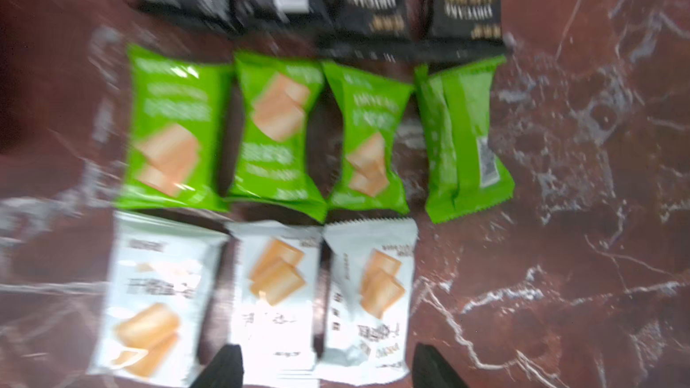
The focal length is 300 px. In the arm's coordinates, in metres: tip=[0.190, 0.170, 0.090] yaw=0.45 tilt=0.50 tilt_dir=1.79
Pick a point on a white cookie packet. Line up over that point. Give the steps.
White cookie packet: pixel (278, 250)
Going straight down, the gripper lands at: (312, 293)
Gap right in the image ≈ -0.018 m
Gap up in the image ≈ 0.023 m
Image right, in the arm's axes = (cos(yaw), sin(yaw)) = (cos(0.45), sin(0.45)) = (0.900, 0.435)
Image up, in the arm's axes = (-sin(yaw), cos(yaw)) = (-0.435, 0.900)
Move = gap right × image right + gap up × image up = -0.018 × (0.900, 0.435) + 0.023 × (-0.435, 0.900) = (-0.026, 0.013) m
Goal = tip + move = (0.190, 0.170) + (-0.026, 0.013) = (0.164, 0.183) m
Distance to move = √((-0.026)² + 0.013²) = 0.029 m
Lined up before moving (within 0.02 m)? 0.029 ≥ 0.02, so no
